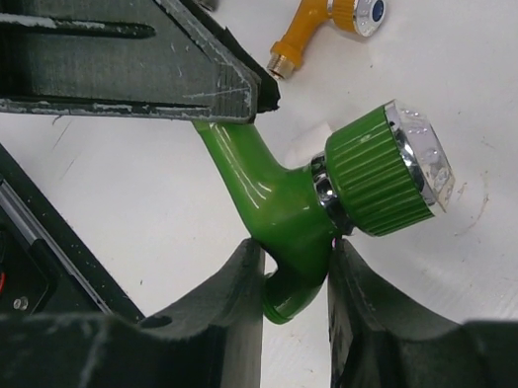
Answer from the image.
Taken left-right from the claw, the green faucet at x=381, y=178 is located 0.025 metres to the right.
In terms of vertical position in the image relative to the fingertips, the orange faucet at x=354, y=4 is further up.
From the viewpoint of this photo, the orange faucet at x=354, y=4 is 0.276 metres away.
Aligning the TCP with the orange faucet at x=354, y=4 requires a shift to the right.
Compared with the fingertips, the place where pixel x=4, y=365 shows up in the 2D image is lower.
